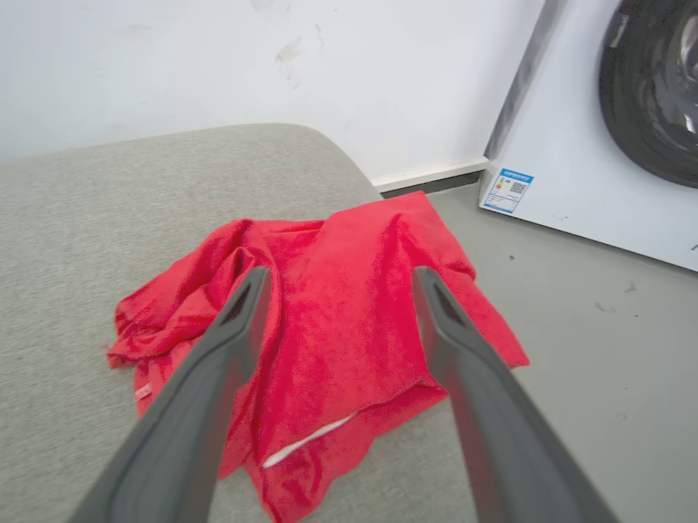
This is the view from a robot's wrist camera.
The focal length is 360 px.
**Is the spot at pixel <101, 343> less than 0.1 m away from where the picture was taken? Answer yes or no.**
no

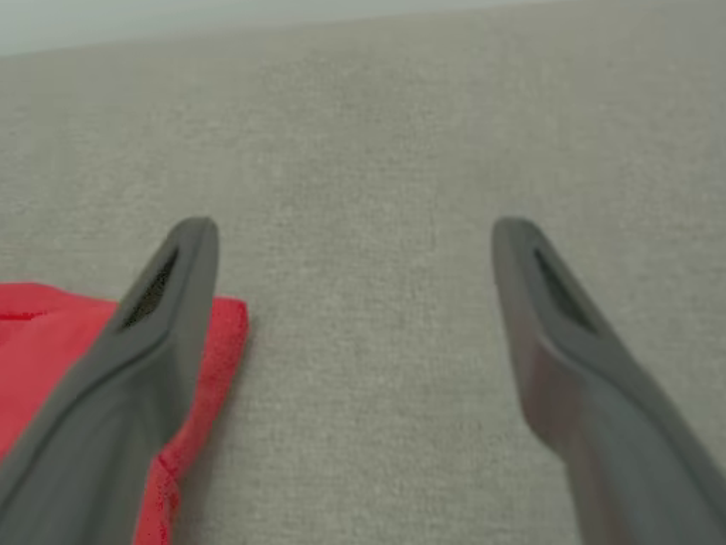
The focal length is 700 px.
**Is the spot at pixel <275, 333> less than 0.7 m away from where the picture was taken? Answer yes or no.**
yes

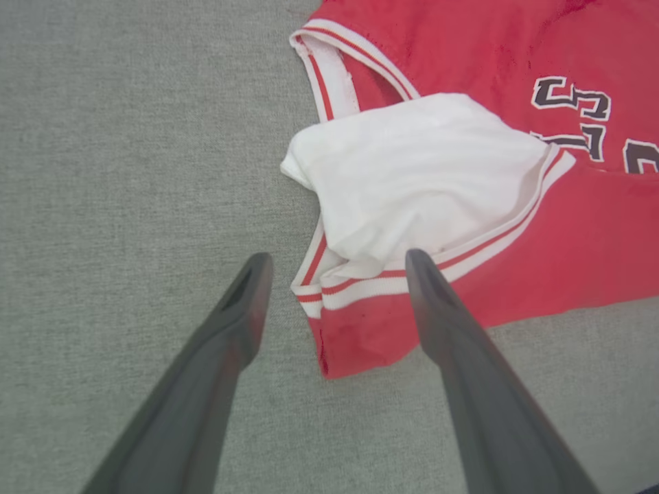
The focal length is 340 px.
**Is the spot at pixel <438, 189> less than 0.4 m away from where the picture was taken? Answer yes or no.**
yes

